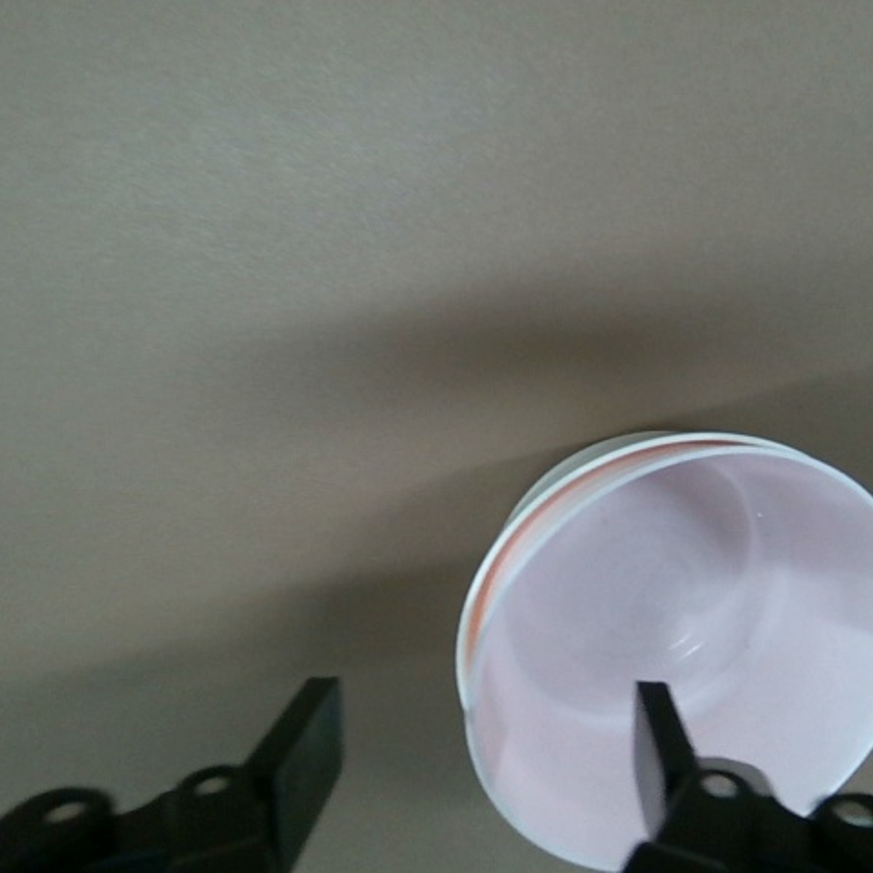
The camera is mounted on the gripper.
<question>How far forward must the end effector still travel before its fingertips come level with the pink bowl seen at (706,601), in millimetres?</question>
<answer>58 millimetres</answer>
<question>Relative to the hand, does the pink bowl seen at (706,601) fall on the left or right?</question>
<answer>Right</answer>
